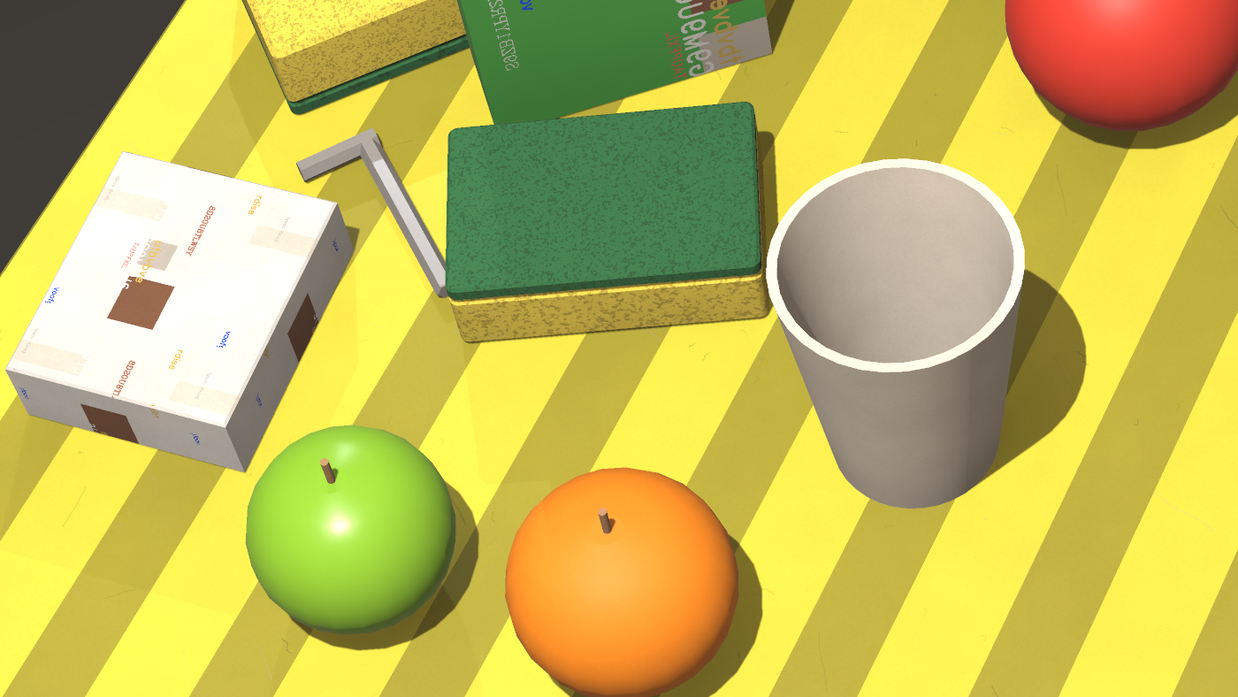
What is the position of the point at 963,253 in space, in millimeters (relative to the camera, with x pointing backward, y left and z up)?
(-1001, -100, 27)

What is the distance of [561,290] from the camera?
1058 mm

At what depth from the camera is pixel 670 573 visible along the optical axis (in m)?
0.96

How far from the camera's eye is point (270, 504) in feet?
3.27

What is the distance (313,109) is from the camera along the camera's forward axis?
44.92 inches

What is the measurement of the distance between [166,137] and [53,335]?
0.332ft

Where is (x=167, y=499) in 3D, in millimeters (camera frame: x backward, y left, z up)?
(-1066, 139, -46)

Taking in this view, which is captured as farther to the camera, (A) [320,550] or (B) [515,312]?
(B) [515,312]

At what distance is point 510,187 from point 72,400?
0.15m

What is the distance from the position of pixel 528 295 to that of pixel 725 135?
80mm

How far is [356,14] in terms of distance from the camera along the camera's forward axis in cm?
111.8

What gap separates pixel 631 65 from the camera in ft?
3.66

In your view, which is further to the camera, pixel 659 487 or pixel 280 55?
pixel 280 55

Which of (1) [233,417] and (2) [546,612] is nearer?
(2) [546,612]

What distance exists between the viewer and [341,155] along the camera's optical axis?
1123 millimetres

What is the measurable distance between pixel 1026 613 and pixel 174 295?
281 mm

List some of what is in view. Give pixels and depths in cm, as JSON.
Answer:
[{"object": "hex key", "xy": [391, 195], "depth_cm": 111.0}, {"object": "cup", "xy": [902, 301], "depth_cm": 102.8}]

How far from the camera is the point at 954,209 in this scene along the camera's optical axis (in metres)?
0.99
